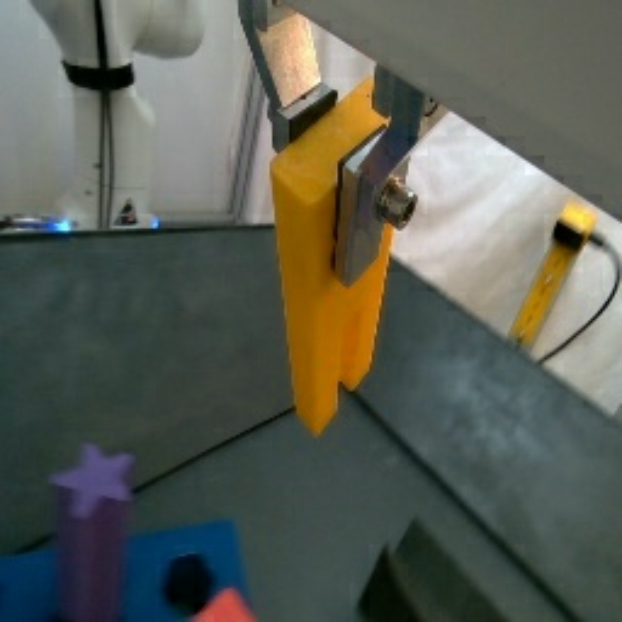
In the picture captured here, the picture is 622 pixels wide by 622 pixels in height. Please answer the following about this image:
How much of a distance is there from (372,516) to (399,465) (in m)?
0.104

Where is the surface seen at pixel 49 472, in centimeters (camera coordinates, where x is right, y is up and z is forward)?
(-23.6, -11.1, 35.0)

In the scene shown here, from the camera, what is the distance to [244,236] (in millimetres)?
550

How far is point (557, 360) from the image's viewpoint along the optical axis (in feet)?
2.124

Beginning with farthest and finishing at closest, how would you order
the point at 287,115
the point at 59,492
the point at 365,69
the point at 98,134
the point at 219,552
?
the point at 365,69 > the point at 98,134 > the point at 219,552 > the point at 59,492 > the point at 287,115

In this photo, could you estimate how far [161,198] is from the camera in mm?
999

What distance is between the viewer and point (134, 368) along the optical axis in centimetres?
41.7

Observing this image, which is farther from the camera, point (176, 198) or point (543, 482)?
point (176, 198)

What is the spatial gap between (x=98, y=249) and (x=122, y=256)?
25mm

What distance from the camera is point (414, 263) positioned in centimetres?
78.5

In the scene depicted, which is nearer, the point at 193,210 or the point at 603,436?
the point at 603,436

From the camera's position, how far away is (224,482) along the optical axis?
45.2 centimetres

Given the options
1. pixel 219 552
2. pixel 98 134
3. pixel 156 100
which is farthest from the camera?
pixel 156 100

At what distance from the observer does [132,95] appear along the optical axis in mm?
520

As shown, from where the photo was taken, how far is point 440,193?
2.461 feet

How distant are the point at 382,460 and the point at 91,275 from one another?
42.6 centimetres

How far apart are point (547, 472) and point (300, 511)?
35.2 centimetres

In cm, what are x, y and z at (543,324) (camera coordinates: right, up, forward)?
(40.8, -1.3, 64.3)

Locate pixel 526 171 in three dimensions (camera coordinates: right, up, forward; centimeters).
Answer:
(37.8, 18.2, 64.1)

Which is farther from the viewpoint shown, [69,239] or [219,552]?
[69,239]

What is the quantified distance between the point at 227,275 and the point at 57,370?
0.722 feet

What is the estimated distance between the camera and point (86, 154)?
527 mm

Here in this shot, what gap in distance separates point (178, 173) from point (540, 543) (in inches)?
38.32
